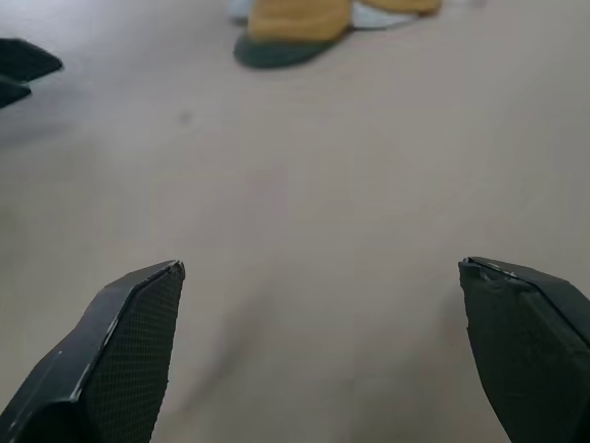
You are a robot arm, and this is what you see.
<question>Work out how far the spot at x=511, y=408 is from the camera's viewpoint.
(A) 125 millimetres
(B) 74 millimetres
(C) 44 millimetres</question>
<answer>B</answer>
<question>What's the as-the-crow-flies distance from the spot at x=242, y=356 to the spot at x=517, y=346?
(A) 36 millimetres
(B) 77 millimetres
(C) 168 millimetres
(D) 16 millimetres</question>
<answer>B</answer>
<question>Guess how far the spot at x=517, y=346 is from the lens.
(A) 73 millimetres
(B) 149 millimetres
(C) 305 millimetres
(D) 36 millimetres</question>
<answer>A</answer>
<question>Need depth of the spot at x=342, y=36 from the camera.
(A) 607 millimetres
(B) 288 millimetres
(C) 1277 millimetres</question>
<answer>B</answer>
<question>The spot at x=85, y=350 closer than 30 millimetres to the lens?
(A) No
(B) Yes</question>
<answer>A</answer>
